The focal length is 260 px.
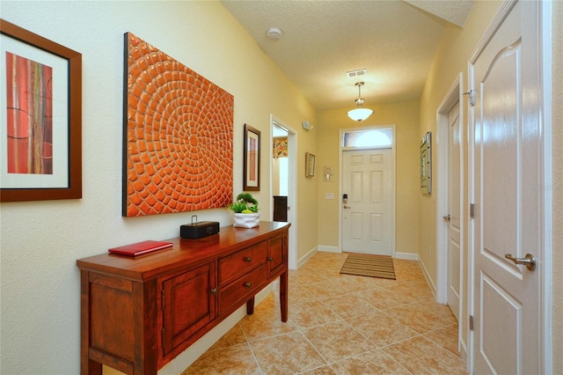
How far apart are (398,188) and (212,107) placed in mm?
3790

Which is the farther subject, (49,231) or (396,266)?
(396,266)

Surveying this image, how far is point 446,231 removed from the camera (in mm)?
2746

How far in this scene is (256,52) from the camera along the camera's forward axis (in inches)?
109

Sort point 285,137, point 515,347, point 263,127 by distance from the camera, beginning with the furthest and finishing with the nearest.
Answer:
point 285,137 → point 263,127 → point 515,347

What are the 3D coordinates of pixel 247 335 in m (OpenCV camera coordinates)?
(-0.28, 1.23, 2.17)

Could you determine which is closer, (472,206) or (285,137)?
(472,206)

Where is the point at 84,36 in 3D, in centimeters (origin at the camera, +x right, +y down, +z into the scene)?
(-89, -68, 118)

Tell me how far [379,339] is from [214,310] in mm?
1468

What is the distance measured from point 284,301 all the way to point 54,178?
1927 millimetres

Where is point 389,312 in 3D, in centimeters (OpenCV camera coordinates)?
(106, 122, 258)

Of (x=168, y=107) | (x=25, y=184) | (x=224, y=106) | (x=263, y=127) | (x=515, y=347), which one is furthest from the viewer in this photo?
(x=263, y=127)

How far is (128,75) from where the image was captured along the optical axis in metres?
1.35

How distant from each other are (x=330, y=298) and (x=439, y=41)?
2.96 m

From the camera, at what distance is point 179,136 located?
5.50 ft

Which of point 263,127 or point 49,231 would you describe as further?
point 263,127

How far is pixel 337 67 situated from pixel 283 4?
1311 millimetres

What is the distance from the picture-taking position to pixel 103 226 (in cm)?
127

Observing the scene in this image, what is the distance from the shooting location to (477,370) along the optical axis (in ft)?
5.27

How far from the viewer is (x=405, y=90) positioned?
13.3 ft

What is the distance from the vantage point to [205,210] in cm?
199

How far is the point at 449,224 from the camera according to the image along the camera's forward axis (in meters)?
2.66

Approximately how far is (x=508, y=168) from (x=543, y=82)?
0.41 metres
